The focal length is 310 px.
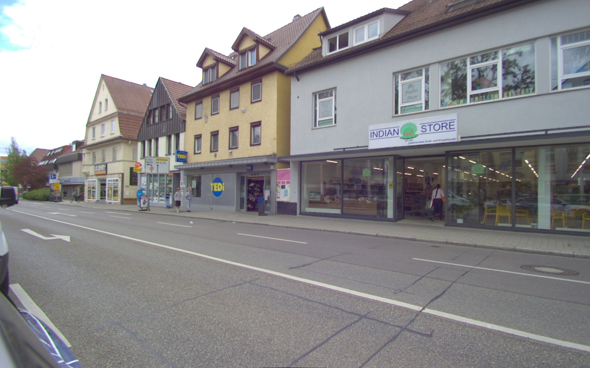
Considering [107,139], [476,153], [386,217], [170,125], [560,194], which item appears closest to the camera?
[560,194]

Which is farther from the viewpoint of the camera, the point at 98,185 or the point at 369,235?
the point at 98,185

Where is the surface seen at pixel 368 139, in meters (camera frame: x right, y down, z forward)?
(3.68, -2.01, 14.37)

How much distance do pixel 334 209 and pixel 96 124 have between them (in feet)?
117

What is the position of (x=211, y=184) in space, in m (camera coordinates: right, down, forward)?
(-5.79, 0.13, 22.53)

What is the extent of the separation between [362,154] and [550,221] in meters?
7.09

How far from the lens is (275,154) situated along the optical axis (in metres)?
18.4

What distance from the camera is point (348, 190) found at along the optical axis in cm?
2066

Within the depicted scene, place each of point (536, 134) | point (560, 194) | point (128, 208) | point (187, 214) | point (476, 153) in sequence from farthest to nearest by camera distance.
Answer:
point (128, 208)
point (187, 214)
point (476, 153)
point (560, 194)
point (536, 134)

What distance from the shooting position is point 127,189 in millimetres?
33731

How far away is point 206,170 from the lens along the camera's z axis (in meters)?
23.0

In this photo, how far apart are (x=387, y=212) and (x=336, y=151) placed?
3830 mm

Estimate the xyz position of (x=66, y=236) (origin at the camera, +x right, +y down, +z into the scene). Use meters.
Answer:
(-6.97, 1.62, 9.54)

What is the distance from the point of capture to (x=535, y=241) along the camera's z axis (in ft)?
28.7

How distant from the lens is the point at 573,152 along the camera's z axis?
1288 cm

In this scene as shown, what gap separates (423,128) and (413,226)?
3769mm

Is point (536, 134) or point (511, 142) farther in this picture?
point (511, 142)

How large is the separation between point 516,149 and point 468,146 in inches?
59.4

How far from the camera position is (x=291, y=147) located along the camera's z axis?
761 inches

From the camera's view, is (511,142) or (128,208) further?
(128,208)

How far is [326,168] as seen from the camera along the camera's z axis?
19160 millimetres

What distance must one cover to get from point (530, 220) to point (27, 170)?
7638 cm

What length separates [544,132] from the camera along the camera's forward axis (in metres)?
9.34
